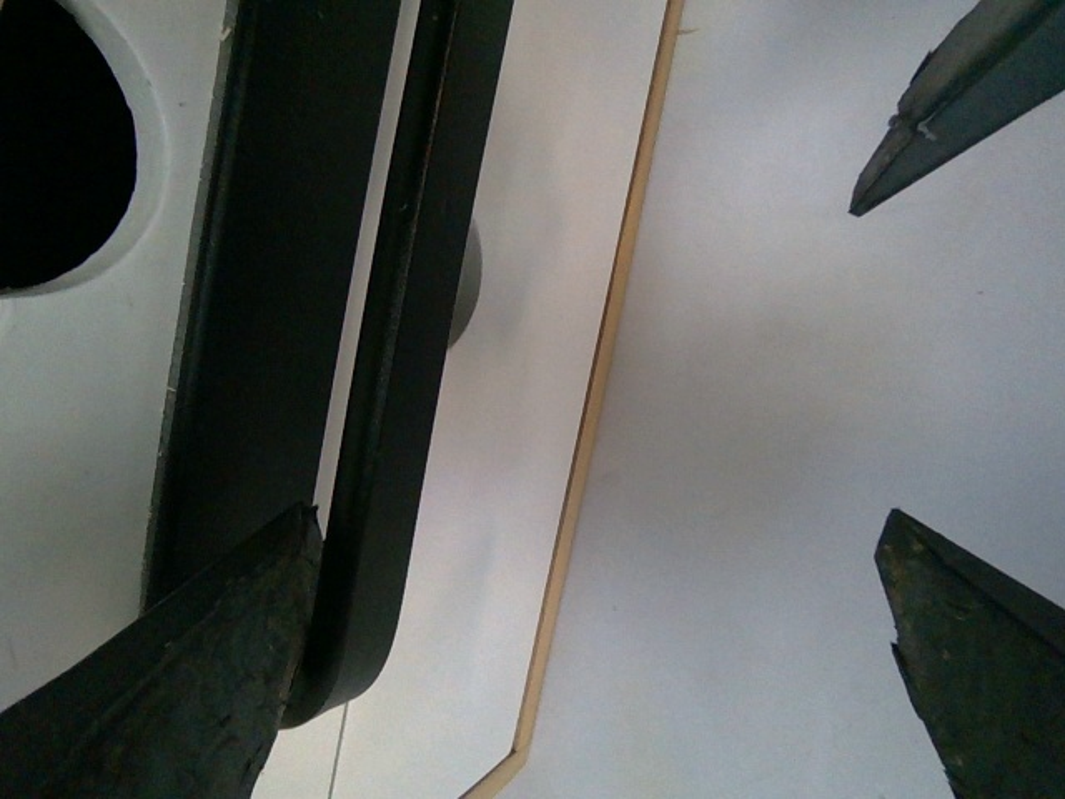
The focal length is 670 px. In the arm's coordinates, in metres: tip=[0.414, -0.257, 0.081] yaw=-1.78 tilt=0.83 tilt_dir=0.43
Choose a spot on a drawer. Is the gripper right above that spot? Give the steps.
Drawer: pixel (90, 433)
Going straight down, the gripper lands at: (794, 508)
Gap right in the image ≈ -0.052 m
Gap up in the image ≈ 0.012 m
Image right, in the arm's axes = (cos(yaw), sin(yaw)) = (cos(-1.78), sin(-1.78)) = (-0.208, -0.978)
Image up, in the arm's axes = (-sin(yaw), cos(yaw)) = (0.978, -0.208)
Move = gap right · image right + gap up · image up = -0.052 · (-0.208, -0.978) + 0.012 · (0.978, -0.208) = (0.023, 0.048) m
Target = tip + move = (0.414, -0.257) + (0.023, 0.048) = (0.437, -0.209) m
Length of the move = √(0.023² + 0.048²) = 0.053 m
Lined up (within 0.02 m)? 0.053 ≥ 0.02, so no
